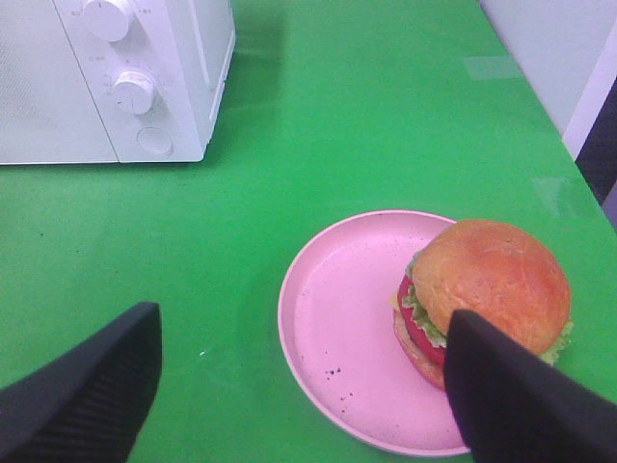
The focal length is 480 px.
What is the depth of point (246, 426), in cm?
34.9
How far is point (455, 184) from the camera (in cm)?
50.8
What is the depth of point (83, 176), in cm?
54.4
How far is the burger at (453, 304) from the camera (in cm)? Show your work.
Actual size ≈ 12.3 cm
Opposite edges: (393, 318), (566, 279)
Size in pixels = √((566 - 393)² + (318 - 279)²) = 177 px
Depth = focal length · actual size / size in pixels = 480 · 12.3 / 177 = 33.4 cm
